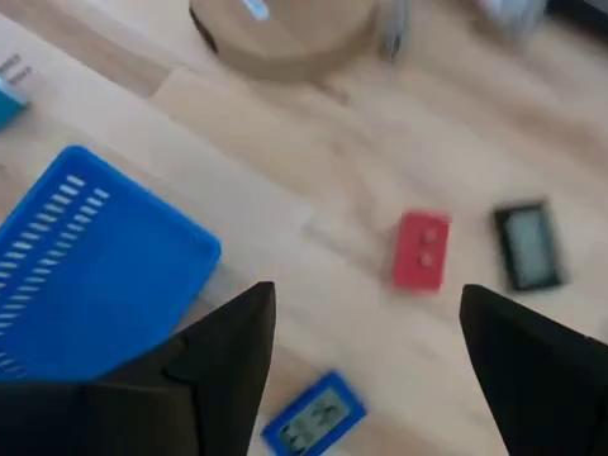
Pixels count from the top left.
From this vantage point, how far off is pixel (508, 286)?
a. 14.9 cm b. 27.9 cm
b.
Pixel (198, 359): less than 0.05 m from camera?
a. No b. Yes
a.
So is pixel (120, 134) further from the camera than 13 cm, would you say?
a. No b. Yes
b.
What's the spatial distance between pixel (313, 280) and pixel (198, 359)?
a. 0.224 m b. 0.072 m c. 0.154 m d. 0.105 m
a.
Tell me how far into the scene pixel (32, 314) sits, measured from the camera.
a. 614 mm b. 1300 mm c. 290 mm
c.
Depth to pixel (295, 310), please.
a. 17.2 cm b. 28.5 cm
b.
